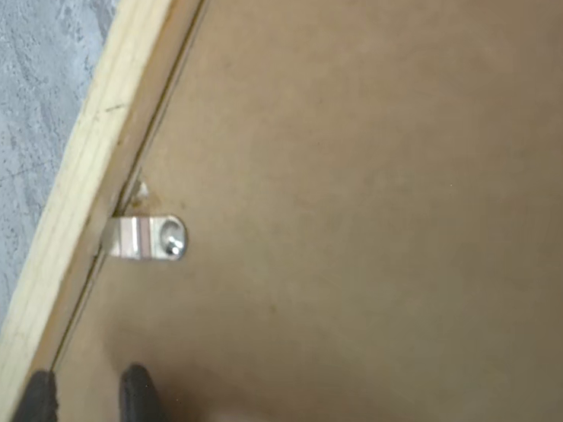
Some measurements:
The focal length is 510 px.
Q1. From the viewpoint of this shot, is the clip @ (147, 239) under 2 inches away? Return JSON.
A1. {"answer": false}

Q2. From the viewpoint of this shot, is the board @ (500, 55) under 2 inches away? Return JSON.
A2. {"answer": false}

Q3. From the viewpoint of this shot, is the spot at (31, 353) under 7.2 inches away? Return JSON.
A3. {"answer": true}

Q4. From the viewpoint of this shot, is the spot at (165, 204) under 2 inches away? Return JSON.
A4. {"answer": false}

Q5. From the viewpoint of this shot, is the spot at (288, 61) under 1.6 inches away? Return JSON.
A5. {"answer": false}

Q6. From the viewpoint of this shot, is the spot at (133, 314) under 2.7 inches away? Return JSON.
A6. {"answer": false}

Q7. Camera-to-spot at (409, 87) range, in inches? A rough figure will do. Return JSON.
A7. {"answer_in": 3}

